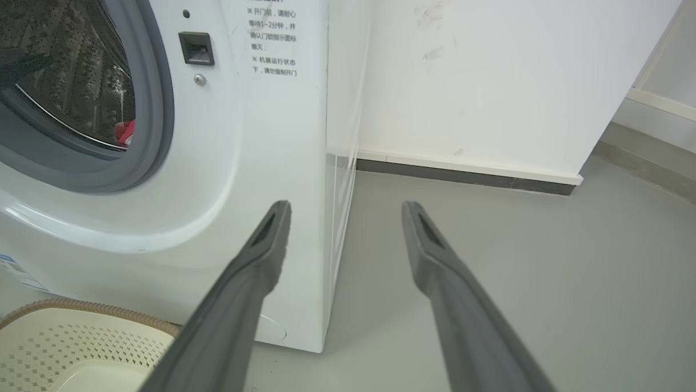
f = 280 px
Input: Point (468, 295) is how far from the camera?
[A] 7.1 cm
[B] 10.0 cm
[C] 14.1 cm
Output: A
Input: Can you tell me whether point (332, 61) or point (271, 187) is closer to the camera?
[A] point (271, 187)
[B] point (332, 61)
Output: B
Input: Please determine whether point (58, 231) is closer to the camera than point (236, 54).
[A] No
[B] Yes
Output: A
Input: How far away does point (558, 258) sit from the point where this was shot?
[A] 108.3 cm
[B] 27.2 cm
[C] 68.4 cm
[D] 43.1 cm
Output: C
